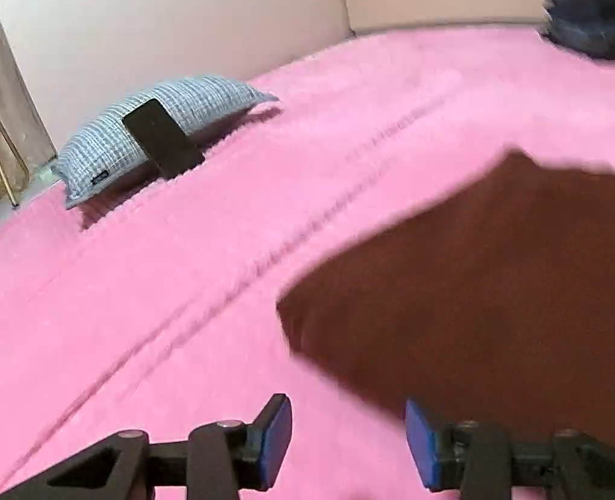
Looking at this photo, is the spot at [300, 241] farther from the camera than the spot at [313, 479]?
yes

Need the farther of the spot at [59, 276] and the spot at [84, 49] from the camera.
spot at [84, 49]

How much distance separates the camera from the spot at [456, 123]? (in inches) Just the number.
21.6

Q: distance between the spot at [300, 241] and the spot at [574, 375]? (in inches) Just the number.
10.8

Find the depth of the spot at [574, 375]. (in inches) Just the number.
8.0

how far away is the spot at [313, 479] from the spot at [84, 49]
(in inches) Just the number.
53.0

